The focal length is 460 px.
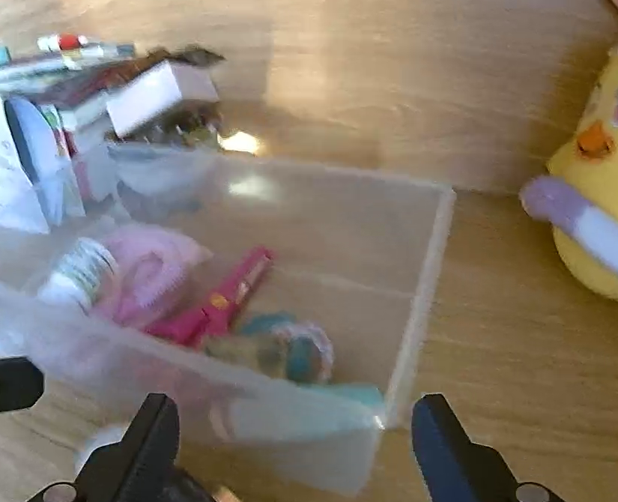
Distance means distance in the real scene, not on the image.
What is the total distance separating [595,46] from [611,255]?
0.195 metres

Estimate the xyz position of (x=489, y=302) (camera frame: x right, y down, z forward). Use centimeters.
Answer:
(11.6, 3.1, 28.1)

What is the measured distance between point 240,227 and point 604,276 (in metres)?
0.241

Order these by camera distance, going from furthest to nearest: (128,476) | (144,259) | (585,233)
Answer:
1. (144,259)
2. (585,233)
3. (128,476)

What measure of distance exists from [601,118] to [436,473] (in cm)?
25.4

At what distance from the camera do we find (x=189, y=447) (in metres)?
0.203

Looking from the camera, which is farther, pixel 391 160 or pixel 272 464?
pixel 391 160

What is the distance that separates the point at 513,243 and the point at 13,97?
0.400 metres

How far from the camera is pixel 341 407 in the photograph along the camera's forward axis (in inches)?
5.44

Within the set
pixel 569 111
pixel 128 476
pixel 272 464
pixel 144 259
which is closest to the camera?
pixel 128 476

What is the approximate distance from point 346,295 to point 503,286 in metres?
0.108

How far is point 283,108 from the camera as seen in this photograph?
40.1 cm

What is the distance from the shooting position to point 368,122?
1.279 feet

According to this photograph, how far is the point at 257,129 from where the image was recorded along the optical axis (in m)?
0.420

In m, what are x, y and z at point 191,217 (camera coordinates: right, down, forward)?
(-0.086, -0.025, 0.331)

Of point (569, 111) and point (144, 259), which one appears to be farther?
point (569, 111)

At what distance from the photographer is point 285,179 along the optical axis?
0.926ft

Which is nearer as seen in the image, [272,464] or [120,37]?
[272,464]

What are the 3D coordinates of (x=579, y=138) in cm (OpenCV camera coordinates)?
(18.0, -7.8, 26.6)

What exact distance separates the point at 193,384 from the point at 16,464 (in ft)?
0.416

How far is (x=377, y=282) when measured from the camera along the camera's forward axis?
0.964 ft

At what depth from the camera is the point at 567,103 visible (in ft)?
1.067

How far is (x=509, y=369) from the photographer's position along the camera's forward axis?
23.6 centimetres
